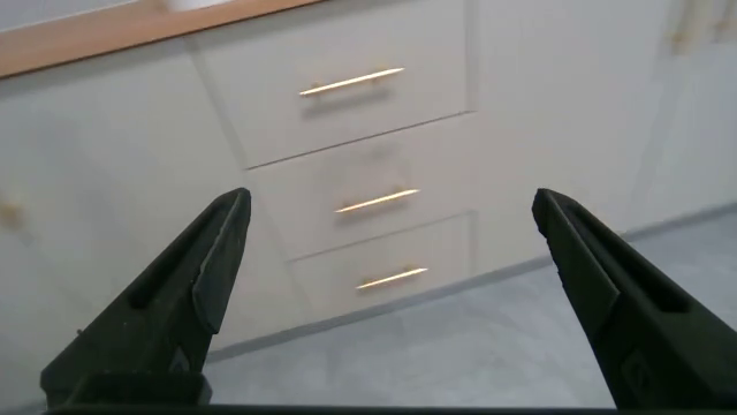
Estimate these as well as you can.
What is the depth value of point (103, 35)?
19.6 in
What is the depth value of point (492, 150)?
30.3 in
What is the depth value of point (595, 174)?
34.9 in
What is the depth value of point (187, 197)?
26.3 in
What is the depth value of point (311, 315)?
37.0 in
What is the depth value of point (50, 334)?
31.4 in
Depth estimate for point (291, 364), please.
37.0 in
